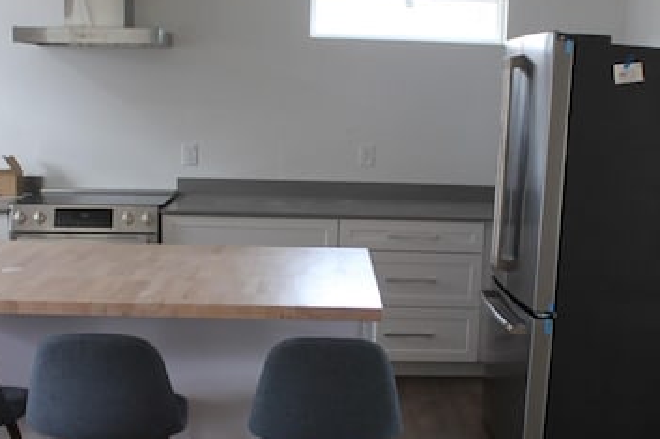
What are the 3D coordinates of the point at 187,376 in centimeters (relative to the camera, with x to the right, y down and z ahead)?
(-44, 49, 286)

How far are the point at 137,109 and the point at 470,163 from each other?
1.88 meters

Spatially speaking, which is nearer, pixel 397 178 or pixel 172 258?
pixel 172 258

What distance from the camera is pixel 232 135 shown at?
5202mm

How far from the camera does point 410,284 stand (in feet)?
15.4

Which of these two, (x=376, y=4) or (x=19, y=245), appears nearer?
(x=19, y=245)

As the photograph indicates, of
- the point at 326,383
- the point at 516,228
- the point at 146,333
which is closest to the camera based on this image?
the point at 326,383

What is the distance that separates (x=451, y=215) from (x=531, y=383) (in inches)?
54.3

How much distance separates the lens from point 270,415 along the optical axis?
2.44 metres

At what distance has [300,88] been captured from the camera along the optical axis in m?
5.17

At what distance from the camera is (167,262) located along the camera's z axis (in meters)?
3.03

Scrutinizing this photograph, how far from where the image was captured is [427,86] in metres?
5.17

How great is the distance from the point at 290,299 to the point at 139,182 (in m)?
2.88

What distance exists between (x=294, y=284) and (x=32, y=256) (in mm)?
946

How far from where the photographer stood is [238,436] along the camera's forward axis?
2865mm

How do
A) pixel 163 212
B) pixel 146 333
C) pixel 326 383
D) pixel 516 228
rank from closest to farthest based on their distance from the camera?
pixel 326 383
pixel 146 333
pixel 516 228
pixel 163 212

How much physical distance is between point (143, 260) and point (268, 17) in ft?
7.94

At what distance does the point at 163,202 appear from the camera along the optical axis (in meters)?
4.78

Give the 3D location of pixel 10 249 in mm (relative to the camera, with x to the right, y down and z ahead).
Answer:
(-1090, 105, 3240)

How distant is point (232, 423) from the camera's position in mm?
2862

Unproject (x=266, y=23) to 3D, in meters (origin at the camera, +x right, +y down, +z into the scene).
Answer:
(-0.34, -1.07, 5.12)

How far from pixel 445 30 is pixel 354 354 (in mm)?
3182

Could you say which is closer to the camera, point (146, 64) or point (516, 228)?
point (516, 228)
